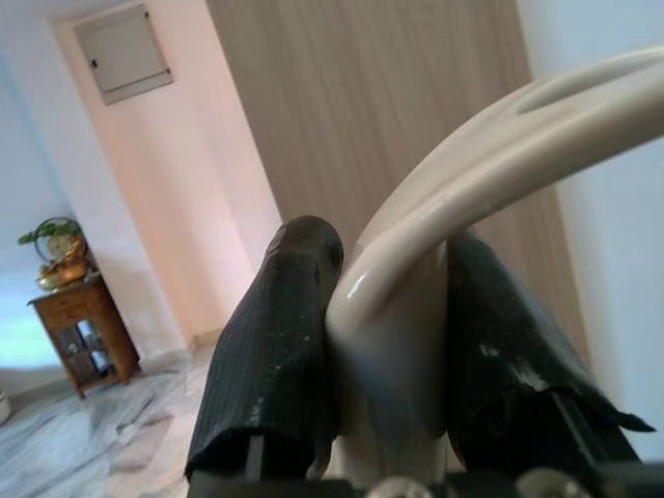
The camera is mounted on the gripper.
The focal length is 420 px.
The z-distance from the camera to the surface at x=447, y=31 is 0.635 m.
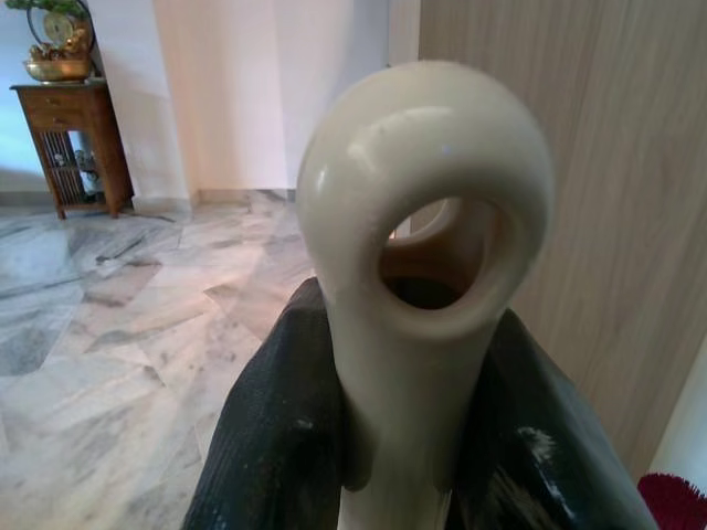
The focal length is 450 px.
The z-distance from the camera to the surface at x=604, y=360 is 0.685 m.
